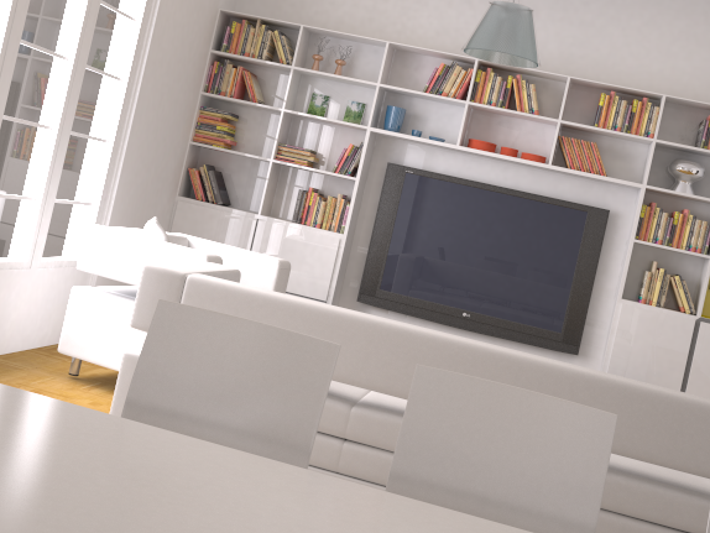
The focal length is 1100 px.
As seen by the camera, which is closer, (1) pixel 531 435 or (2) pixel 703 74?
(1) pixel 531 435

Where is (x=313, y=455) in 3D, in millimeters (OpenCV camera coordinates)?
(-157, 711, 4215)

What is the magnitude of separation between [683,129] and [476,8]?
5.81 ft

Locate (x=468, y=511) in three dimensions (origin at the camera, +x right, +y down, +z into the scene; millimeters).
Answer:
(257, 554, 2555)

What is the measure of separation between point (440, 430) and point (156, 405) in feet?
2.25

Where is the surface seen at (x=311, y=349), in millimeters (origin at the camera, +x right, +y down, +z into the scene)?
(-107, 199, 2680)

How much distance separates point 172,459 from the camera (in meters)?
2.09

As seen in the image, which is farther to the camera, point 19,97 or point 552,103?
point 552,103

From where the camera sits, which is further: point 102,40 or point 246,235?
point 246,235

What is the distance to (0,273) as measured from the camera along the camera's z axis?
19.4 ft

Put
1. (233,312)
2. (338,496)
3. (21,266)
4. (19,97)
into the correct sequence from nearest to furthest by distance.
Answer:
(338,496), (233,312), (19,97), (21,266)

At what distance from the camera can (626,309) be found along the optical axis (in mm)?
7705

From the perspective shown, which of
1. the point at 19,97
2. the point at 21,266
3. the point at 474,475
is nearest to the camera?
the point at 474,475

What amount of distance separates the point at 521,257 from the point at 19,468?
21.2 ft

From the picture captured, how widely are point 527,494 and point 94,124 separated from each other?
15.8ft

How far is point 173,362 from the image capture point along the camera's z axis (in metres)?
2.70

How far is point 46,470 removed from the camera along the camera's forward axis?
1.84 metres

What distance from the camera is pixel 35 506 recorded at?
1661mm

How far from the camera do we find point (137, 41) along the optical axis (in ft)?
22.7

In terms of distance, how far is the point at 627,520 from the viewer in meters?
4.02

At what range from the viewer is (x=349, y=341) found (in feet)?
13.7

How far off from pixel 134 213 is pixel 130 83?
101 centimetres

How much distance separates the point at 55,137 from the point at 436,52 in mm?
3034
